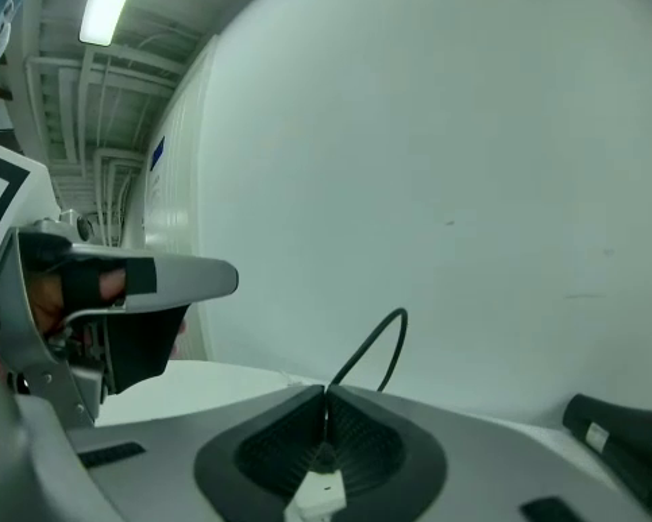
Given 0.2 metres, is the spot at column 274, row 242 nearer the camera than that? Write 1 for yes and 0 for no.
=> 0
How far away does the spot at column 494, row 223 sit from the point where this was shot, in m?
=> Roughly 0.177 metres.
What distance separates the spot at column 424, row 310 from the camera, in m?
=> Depth: 0.223 metres.
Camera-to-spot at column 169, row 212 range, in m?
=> Depth: 0.684 metres.
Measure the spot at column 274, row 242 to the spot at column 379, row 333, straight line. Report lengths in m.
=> Roughly 0.233 metres.
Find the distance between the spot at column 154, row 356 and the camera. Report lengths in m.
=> The spot at column 154, row 356 sits about 0.102 metres away.
